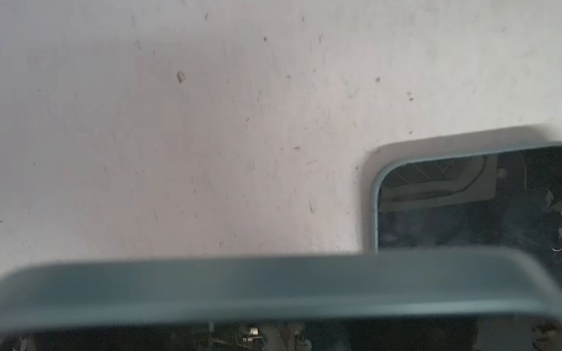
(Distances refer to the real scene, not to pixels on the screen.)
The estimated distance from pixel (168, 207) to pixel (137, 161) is 2.1 cm.
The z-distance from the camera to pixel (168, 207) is 12.7 cm.
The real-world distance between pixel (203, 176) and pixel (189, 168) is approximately 0.6 cm.
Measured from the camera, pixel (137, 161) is 12.6 cm away.
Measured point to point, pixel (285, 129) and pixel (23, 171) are 10.9 cm apart.
